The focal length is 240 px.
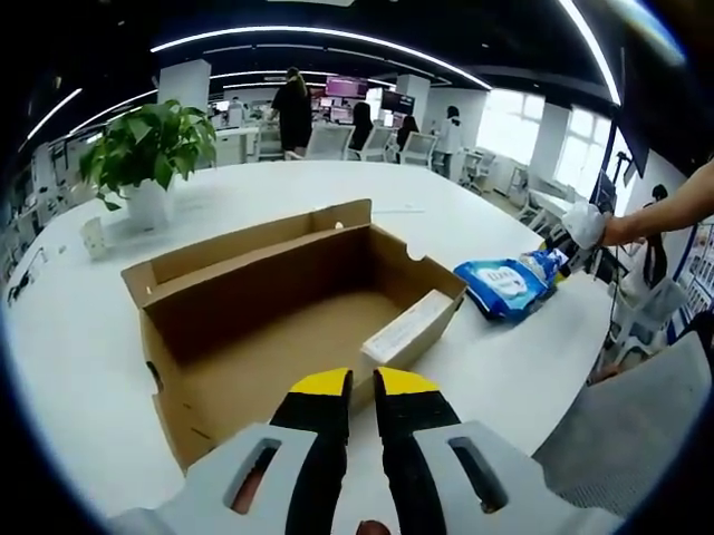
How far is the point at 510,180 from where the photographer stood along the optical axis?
394.7 cm

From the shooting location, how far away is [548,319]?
0.328m

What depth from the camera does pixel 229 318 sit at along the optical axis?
21.9 cm

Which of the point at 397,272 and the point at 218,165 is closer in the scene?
the point at 397,272

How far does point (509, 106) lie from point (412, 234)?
5632 mm

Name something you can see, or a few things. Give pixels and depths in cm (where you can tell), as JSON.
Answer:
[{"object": "open brown shoe box", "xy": [278, 307], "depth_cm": 26.6}, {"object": "round white table", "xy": [100, 323]}, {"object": "potted green plant", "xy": [152, 149]}, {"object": "white flat box", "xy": [407, 328], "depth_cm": 20.8}]

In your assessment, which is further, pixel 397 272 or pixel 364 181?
pixel 364 181

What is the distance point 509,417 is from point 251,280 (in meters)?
0.321

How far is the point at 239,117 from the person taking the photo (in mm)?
3886

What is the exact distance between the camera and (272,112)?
2.209 meters

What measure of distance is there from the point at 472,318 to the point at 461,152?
13.161ft

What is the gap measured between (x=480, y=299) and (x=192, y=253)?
432 mm

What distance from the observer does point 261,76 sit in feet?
14.211

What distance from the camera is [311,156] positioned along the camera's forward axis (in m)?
1.925

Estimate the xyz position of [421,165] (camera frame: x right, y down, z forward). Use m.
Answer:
(0.787, -1.415, 3.055)

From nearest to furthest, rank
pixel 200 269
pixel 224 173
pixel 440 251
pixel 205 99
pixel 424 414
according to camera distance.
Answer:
pixel 424 414, pixel 200 269, pixel 440 251, pixel 224 173, pixel 205 99

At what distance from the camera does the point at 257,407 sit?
17.5 centimetres

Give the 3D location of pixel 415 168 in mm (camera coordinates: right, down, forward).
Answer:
(265, -512, 1154)
